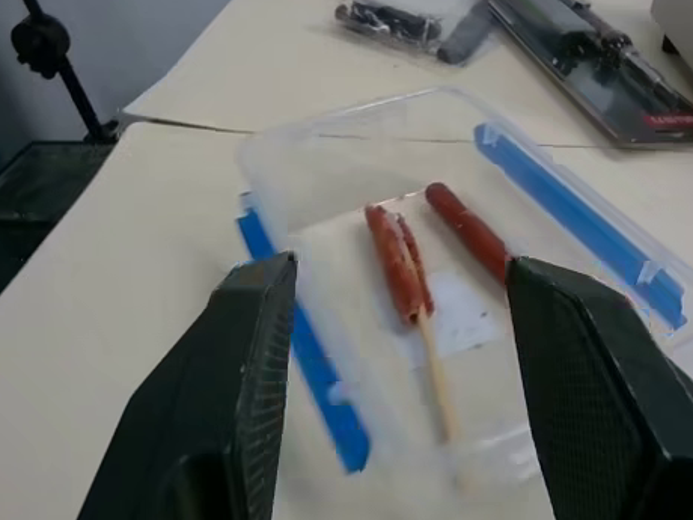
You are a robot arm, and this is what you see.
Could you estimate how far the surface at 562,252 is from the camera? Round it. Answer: 27 cm.
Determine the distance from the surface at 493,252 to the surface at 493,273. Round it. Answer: 1 cm.
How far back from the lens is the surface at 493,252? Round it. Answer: 28 cm.
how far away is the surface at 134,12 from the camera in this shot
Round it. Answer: 81 cm.
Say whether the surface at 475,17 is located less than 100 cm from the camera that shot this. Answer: Yes.
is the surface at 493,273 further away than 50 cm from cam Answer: No.
